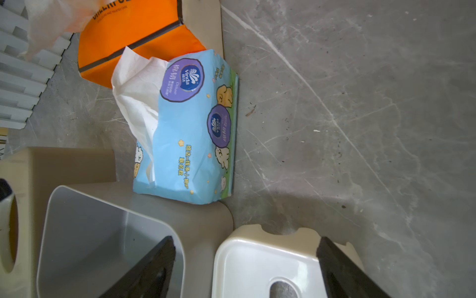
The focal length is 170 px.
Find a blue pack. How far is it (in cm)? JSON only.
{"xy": [195, 131], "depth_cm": 15.6}
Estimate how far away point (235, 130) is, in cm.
20.9
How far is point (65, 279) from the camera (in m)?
0.20
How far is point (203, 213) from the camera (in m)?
0.17
